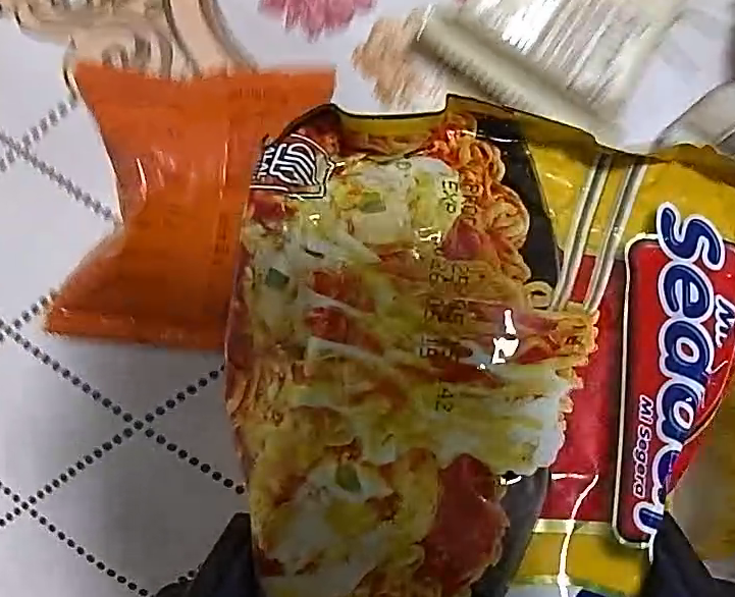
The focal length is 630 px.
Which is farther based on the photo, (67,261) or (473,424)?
(67,261)

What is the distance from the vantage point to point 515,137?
0.101 meters

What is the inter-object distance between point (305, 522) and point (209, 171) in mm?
135

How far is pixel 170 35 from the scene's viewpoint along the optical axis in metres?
0.196

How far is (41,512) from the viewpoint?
0.197m

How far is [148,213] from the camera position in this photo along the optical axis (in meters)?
0.197

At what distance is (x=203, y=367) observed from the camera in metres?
0.200

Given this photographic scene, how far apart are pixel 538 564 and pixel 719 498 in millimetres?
144

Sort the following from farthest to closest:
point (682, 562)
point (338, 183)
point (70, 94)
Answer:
point (70, 94), point (338, 183), point (682, 562)

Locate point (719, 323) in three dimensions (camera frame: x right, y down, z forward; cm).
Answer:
(6.0, 0.3, 9.5)

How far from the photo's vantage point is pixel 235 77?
19.6cm

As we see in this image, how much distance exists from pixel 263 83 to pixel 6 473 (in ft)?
0.538

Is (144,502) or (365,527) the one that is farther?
(144,502)

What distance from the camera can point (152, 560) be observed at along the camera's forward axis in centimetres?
19.8

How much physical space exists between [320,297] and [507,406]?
3.4 centimetres

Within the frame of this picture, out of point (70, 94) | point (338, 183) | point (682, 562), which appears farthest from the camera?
point (70, 94)

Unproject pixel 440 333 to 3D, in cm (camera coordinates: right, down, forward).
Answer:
(1.1, 0.5, 9.5)

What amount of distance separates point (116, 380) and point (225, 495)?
5.3 centimetres

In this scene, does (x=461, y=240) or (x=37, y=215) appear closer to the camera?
(x=461, y=240)

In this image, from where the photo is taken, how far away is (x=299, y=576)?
91mm

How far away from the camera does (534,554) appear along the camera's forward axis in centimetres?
8.7

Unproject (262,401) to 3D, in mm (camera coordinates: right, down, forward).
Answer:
(-17, 16, 100)
